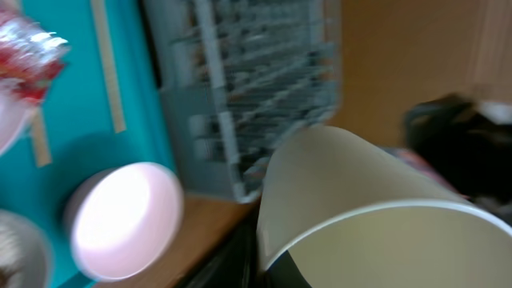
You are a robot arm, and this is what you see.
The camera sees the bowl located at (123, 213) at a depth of 29cm.
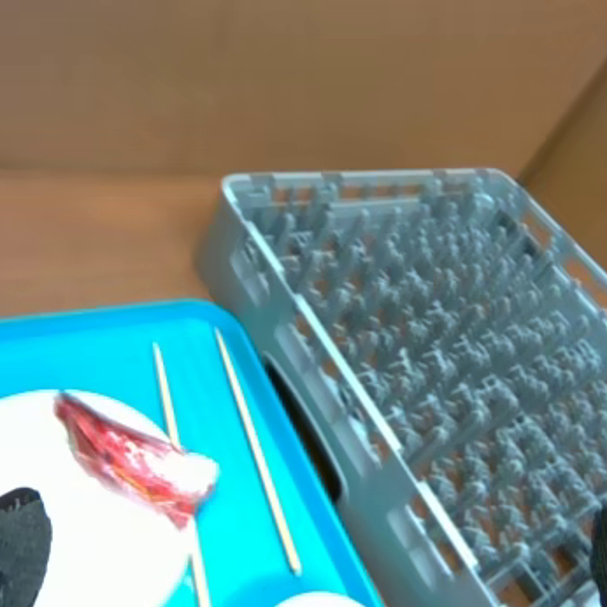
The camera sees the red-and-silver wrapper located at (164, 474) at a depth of 41cm.
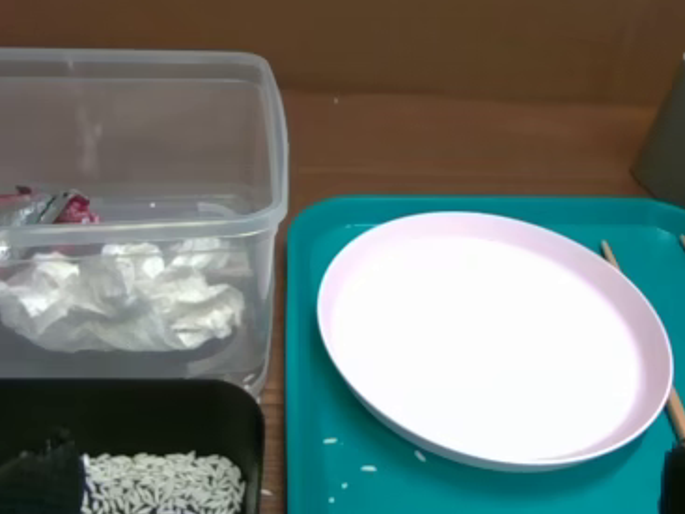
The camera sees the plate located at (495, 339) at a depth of 33cm.
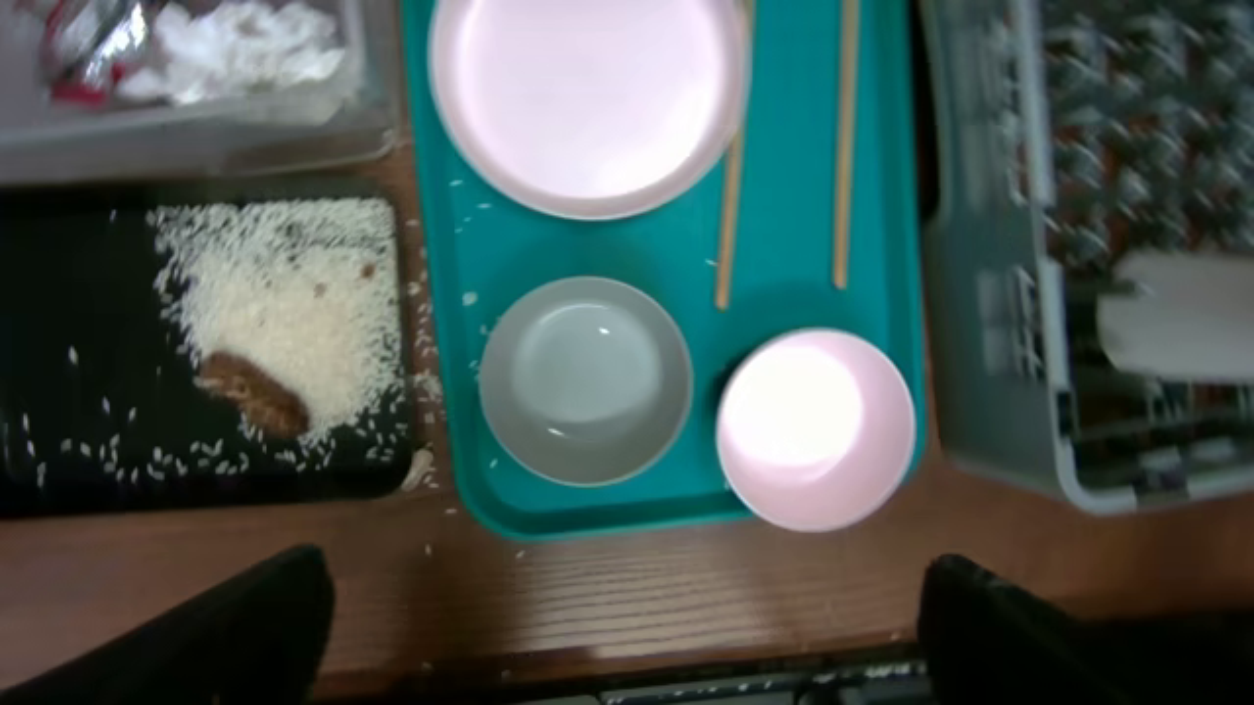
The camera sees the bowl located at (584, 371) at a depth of 40cm.
